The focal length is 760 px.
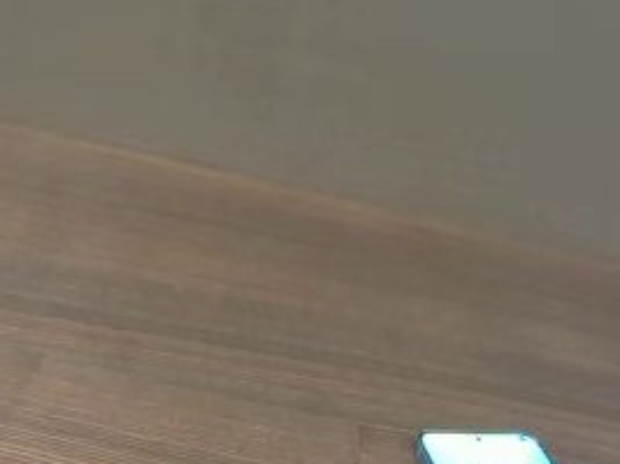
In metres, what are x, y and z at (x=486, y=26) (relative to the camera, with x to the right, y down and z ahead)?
(0.130, -0.154, 0.587)

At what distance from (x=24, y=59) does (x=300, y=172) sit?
0.242 metres

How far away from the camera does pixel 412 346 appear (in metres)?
0.472

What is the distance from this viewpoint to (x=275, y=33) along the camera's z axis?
0.582 m

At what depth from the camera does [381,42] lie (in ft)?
1.934

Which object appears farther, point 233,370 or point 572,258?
point 572,258

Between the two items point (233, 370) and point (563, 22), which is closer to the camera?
point (233, 370)

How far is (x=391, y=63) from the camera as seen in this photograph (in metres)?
0.597

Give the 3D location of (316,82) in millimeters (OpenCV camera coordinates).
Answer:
(3, -118, 601)

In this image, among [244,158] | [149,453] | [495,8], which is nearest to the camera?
[149,453]

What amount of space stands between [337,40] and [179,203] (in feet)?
0.570

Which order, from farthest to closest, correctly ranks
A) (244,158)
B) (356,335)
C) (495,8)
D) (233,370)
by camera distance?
1. (244,158)
2. (495,8)
3. (356,335)
4. (233,370)

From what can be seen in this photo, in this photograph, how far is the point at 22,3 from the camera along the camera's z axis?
1.847ft

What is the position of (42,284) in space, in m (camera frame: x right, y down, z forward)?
(-0.155, 0.030, 0.421)

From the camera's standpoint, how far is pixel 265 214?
58.1 cm

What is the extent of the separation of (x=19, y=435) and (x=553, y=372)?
0.329 metres

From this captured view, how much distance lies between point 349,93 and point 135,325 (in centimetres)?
28.3

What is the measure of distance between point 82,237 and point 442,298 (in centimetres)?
25.1

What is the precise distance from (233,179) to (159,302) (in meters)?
0.205

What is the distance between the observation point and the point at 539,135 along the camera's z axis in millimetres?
629

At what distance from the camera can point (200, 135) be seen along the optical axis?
2.022ft

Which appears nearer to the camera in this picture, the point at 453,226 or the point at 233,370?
the point at 233,370

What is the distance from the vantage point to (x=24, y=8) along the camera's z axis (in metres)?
0.565
